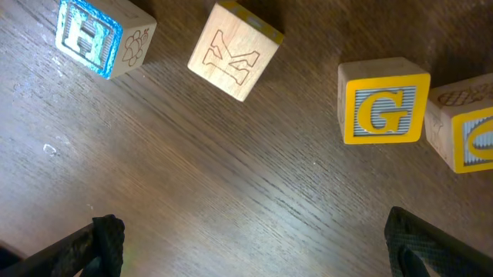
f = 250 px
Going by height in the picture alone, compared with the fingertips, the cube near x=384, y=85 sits higher.
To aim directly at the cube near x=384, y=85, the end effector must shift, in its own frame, up.
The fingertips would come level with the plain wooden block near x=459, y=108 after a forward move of 3 cm.
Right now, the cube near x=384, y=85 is 8 cm from the gripper tips.
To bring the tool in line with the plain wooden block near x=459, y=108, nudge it right.
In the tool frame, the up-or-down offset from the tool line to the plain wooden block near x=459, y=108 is 4 cm up.
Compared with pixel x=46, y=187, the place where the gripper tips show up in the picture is lower.
